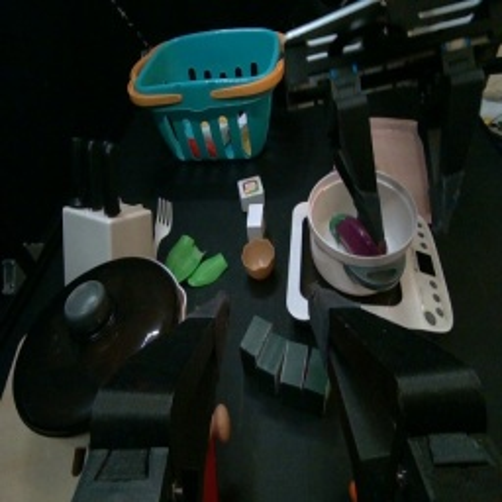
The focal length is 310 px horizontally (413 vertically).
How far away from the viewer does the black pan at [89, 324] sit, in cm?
18.8 centimetres
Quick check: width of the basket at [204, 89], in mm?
226 millimetres
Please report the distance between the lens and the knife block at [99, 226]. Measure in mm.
303 millimetres
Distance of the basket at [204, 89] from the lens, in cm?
46.4 centimetres
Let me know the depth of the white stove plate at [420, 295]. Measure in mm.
329 millimetres
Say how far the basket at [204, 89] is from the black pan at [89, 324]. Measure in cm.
35.4 centimetres
